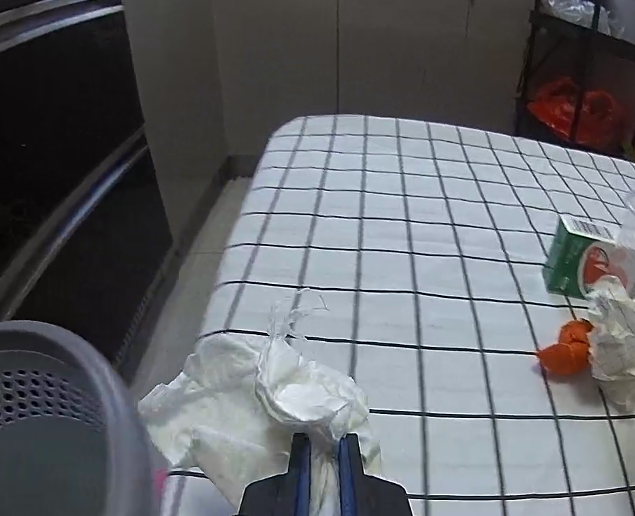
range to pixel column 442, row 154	48.0 cm
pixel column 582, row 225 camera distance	26.5 cm
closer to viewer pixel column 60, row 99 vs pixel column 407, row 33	pixel column 60, row 99
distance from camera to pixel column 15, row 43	38.9 cm
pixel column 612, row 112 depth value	77.5 cm
